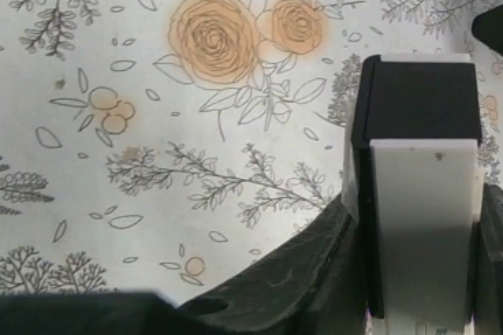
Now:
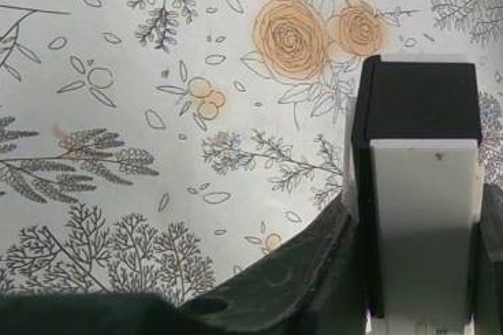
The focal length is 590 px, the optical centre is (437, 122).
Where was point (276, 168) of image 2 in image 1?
[198, 185]
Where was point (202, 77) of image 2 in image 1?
[107, 86]
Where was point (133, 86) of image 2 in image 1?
[19, 101]
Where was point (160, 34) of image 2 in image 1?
[53, 39]
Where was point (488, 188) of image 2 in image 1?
on the gripper
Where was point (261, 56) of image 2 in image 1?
[179, 59]
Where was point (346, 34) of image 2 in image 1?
[280, 31]
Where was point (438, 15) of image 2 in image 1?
[386, 6]
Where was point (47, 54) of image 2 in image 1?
out of view
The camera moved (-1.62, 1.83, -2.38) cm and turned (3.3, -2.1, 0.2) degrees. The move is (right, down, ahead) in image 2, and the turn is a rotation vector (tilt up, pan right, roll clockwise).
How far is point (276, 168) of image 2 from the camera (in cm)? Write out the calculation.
Same point in image 1: (198, 185)
Lens distortion: small
Corrected for the turn = (198, 185) rotated by (-3.3, 2.1, -0.2) degrees = (221, 219)
Shift in x = 221 - 276 = -55 px
Pixels from centre = 221 - 437 = -216 px
Depth = (focal length × move right - pixels from centre × move ahead) / shift = (590 × (-1.62) - (-216) × (-2.38)) / (-55) = (-955.8 - 514.08) / (-55) = -1469.88 / (-55) = 26.7 cm
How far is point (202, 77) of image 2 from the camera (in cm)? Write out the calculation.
Same point in image 1: (107, 86)
Lens distortion: small
Corrected for the turn = (107, 86) rotated by (-3.3, 2.1, -0.2) degrees = (135, 121)
Shift in x = 135 - 202 = -67 px
Pixels from centre = 135 - 437 = -302 px
Depth = (focal length × move right - pixels from centre × move ahead) / shift = (590 × (-1.62) - (-302) × (-2.38)) / (-67) = (-955.8 - 718.76) / (-67) = -1674.56 / (-67) = 25.0 cm
